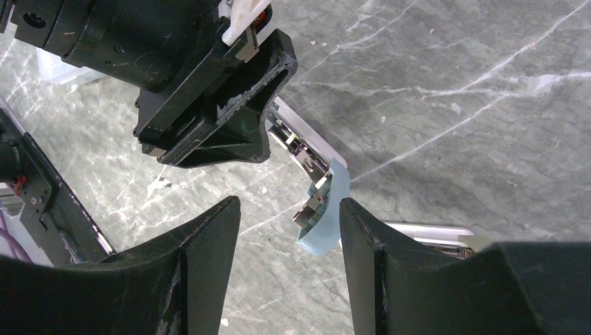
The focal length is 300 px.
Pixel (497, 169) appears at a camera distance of 220 millimeters.
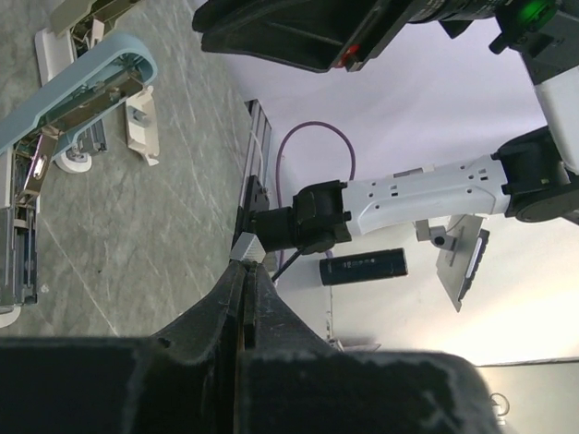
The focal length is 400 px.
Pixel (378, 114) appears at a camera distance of 785 millimeters.
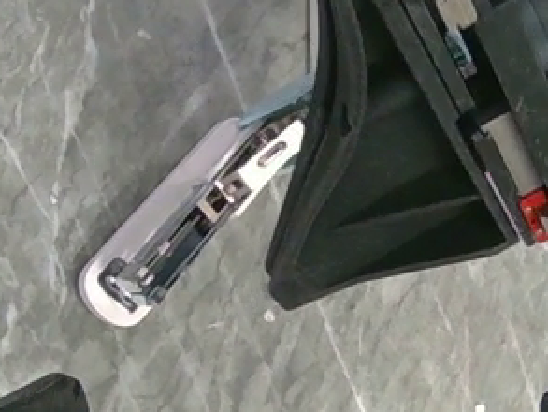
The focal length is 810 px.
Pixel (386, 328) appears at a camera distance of 410 millimeters.
